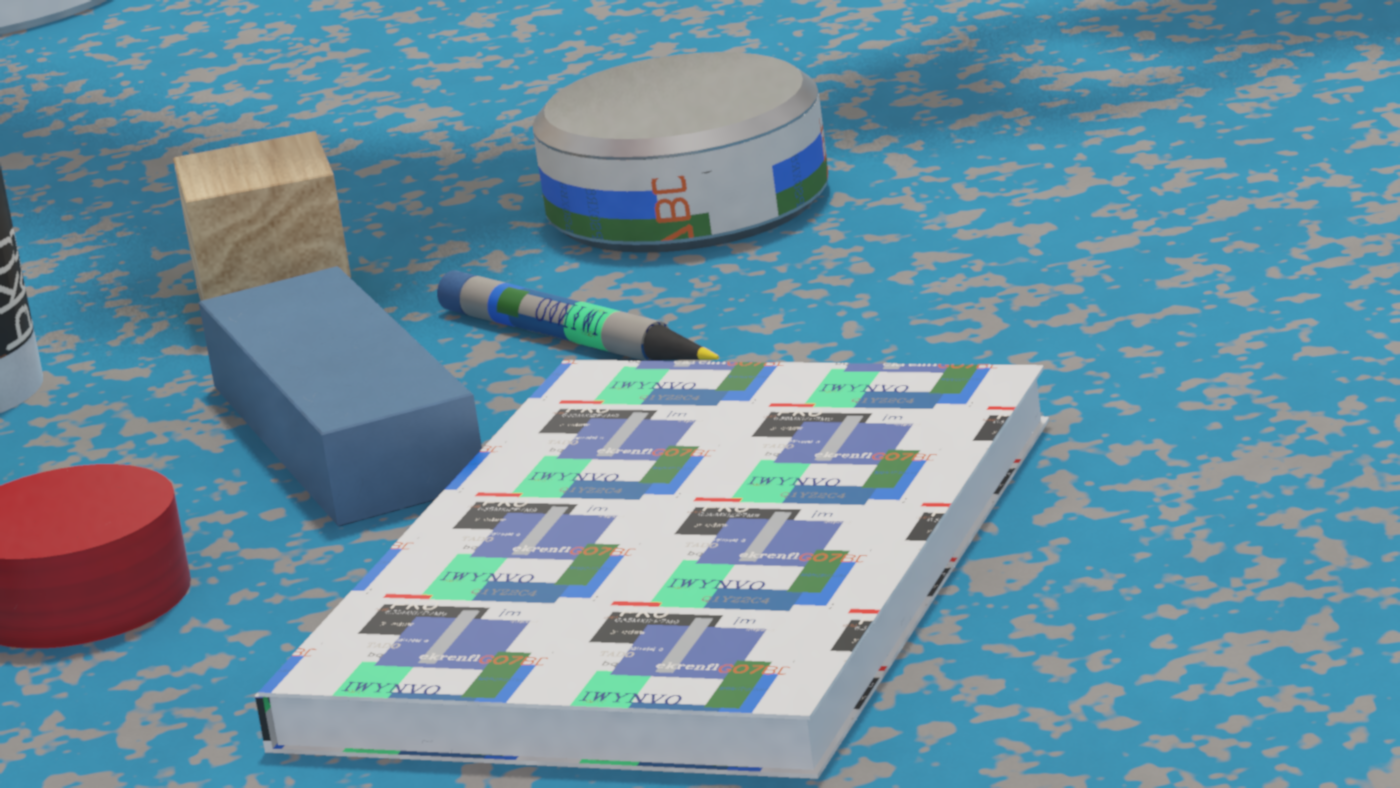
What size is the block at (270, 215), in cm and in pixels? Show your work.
Actual span ≈ 4.3 cm
Edges: (187, 231), (337, 203)
Span in pixels = √((337 − 187)² + (231 − 203)²) = 153 px
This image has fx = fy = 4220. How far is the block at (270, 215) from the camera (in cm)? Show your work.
Distance from the camera = focal length × actual span / span in pixels = 4220 × 4.3 / 153 = 118.6 cm
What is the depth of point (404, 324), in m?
1.195
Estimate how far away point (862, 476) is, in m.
1.014
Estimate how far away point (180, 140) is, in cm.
138.0
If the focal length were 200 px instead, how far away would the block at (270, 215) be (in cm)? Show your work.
Distance from the camera = focal length × actual span / span in pixels = 200 × 4.3 / 153 = 5.6 cm
